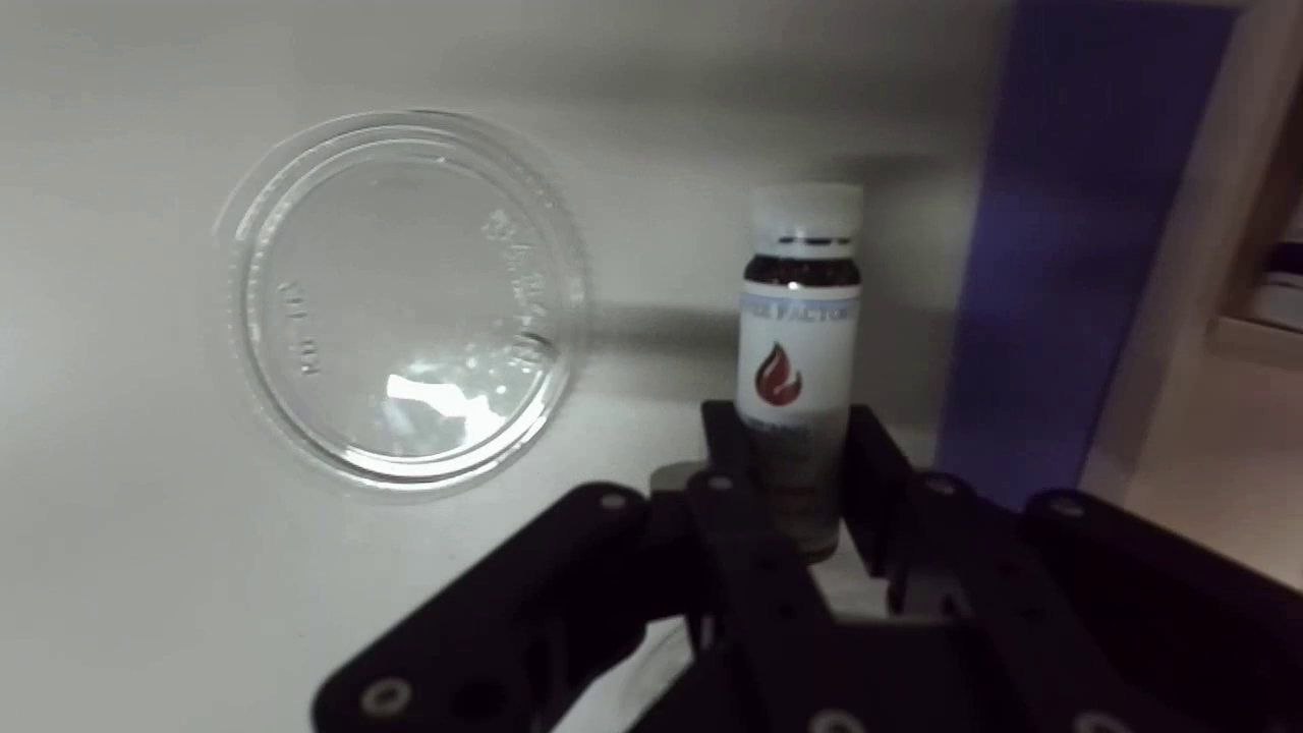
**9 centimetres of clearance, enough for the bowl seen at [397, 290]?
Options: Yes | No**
No

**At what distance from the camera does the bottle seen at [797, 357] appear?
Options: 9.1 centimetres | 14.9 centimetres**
14.9 centimetres

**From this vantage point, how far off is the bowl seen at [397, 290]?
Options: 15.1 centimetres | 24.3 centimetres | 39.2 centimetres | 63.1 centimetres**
24.3 centimetres

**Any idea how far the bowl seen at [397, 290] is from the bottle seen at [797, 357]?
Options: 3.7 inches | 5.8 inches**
5.8 inches

